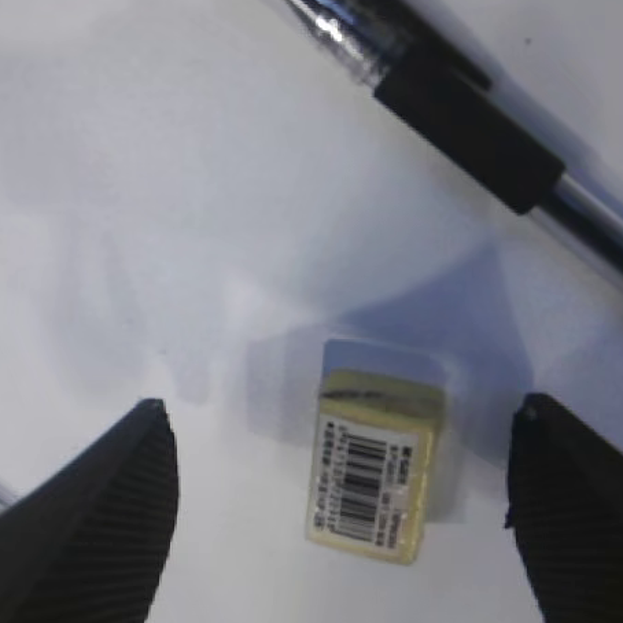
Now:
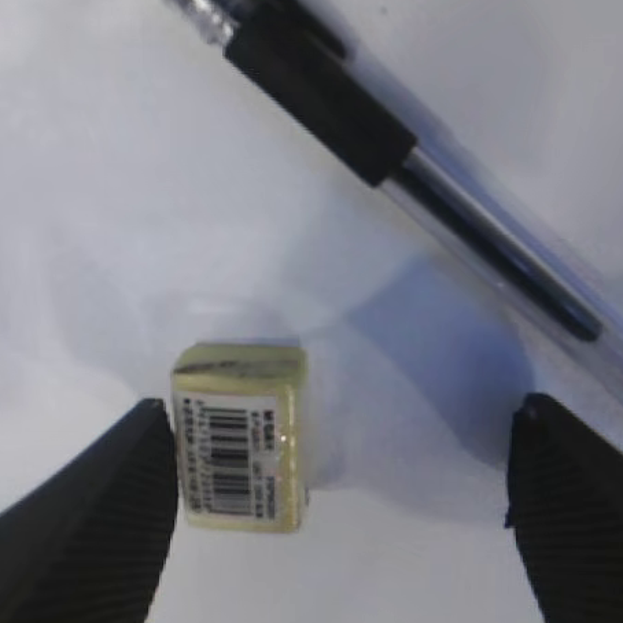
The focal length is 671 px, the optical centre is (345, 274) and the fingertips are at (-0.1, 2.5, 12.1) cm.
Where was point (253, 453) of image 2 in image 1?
[385, 484]
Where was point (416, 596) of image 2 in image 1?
out of view
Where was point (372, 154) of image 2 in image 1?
[520, 182]
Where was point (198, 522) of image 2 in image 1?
[317, 539]
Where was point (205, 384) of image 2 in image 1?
[350, 412]
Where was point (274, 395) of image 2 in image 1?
[416, 434]
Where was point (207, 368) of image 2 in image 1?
[354, 396]
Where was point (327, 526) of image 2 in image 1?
[438, 559]
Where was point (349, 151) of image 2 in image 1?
[497, 183]
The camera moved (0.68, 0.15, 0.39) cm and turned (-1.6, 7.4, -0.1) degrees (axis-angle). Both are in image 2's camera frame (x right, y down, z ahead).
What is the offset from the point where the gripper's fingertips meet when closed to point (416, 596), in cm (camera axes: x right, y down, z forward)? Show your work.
Match in image 1: out of view, so can't triangulate
Depth by eye ≈ 14.3 cm
Right of the camera = (x − centre x) × depth / focal length = (416 − 345) × 14.3 / 671 = 1.5 cm
Down from the camera = (y − centre y) × depth / focal length = (596 − 274) × 14.3 / 671 = 6.9 cm
Offset = (right, down, depth) − fingertips = (1.5, 6.9, 14.3) − (-0.1, 2.5, 12.1) = (1.6, 4.4, 2.2) cm
Would the fingertips close on that exact spot? no
